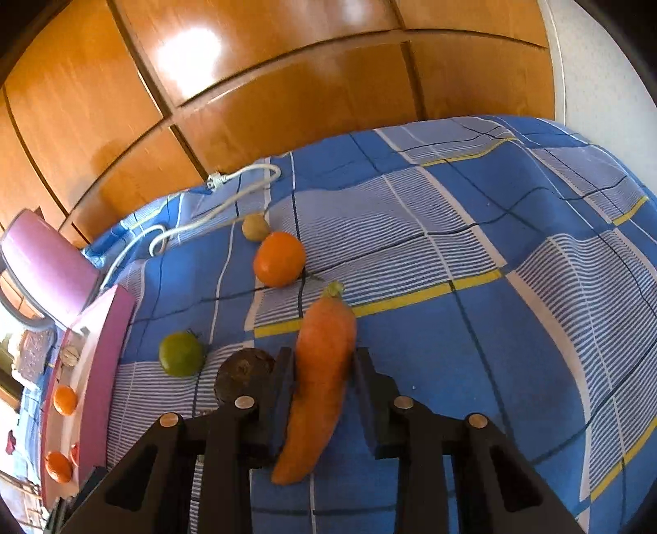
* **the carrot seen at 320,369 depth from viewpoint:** 105 mm
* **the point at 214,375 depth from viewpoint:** 152 mm
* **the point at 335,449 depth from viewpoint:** 100 mm
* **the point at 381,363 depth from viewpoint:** 125 mm
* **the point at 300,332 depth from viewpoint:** 120 mm
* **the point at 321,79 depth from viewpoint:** 288 mm
